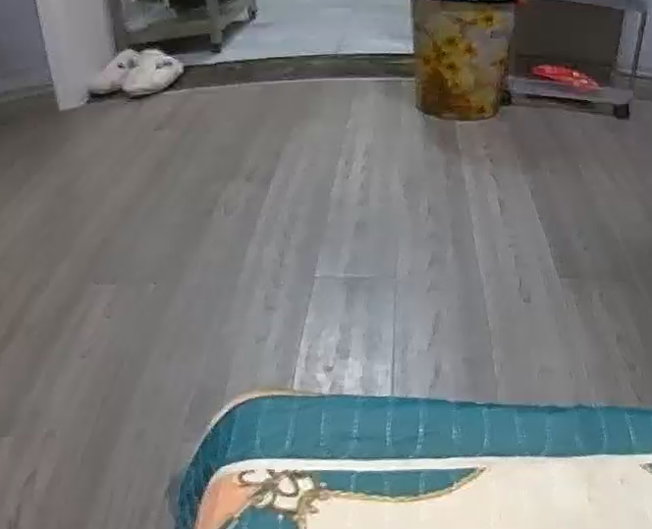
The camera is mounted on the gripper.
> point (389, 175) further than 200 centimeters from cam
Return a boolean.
False
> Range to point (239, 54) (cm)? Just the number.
193.0
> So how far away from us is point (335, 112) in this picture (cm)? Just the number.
140.4
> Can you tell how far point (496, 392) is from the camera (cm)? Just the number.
67.4
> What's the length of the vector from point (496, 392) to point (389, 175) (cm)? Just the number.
55.5
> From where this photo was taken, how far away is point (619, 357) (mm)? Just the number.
706
